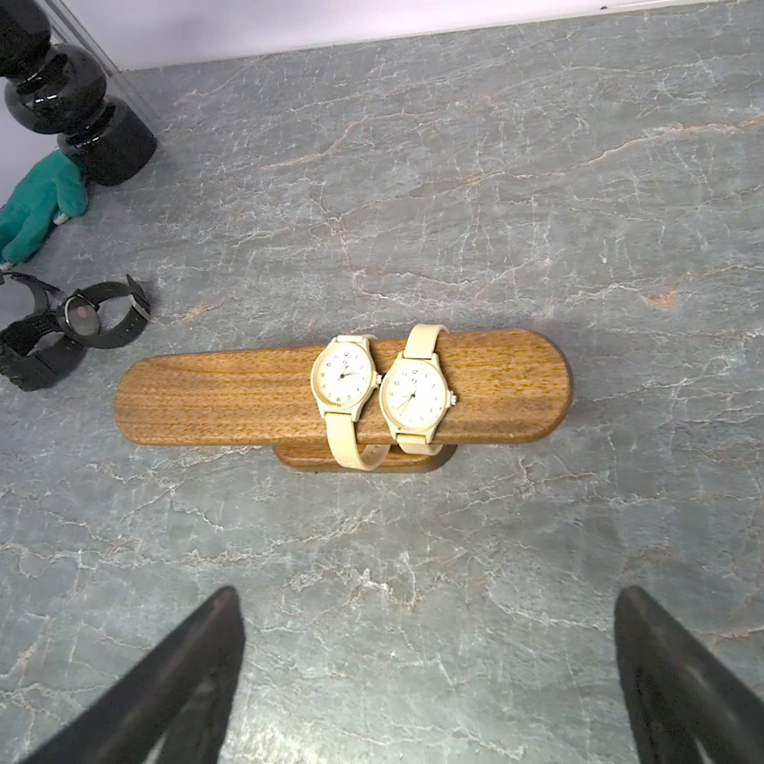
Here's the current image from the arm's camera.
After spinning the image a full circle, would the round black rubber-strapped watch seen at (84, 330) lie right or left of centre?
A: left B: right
A
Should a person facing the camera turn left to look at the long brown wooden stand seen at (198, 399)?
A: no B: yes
A
